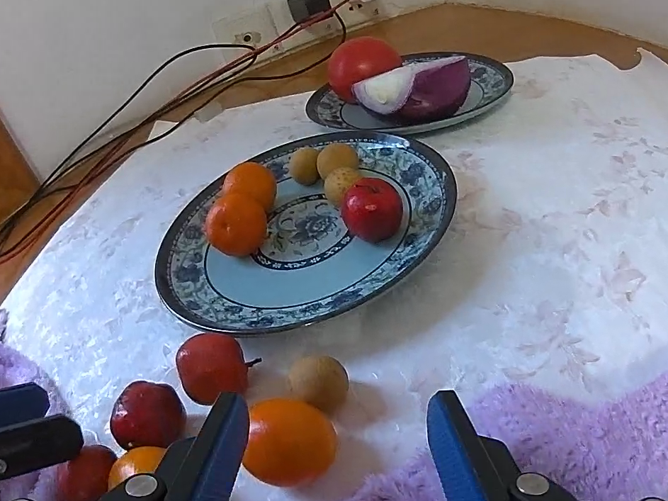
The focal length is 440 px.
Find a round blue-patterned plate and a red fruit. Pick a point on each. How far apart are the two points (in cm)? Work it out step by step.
Round blue-patterned plate: pixel (309, 275), depth: about 21.9 cm
Red fruit: pixel (148, 415), depth: about 15.6 cm
Difference in the image plane: about 8.4 cm
Depth difference = 21.9 - 15.6 = 6.3 cm
Straight-line distance = sqrt(difference in the image plane^2 + depth difference^2) = sqrt(8.4^2 + 6.3^2) = 10.5 cm
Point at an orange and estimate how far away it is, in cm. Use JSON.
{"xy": [294, 441], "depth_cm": 13.3}
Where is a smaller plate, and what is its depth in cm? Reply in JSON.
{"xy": [487, 86], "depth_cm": 32.2}
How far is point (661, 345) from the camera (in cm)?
14.0
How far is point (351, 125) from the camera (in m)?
0.33
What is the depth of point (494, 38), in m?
0.45
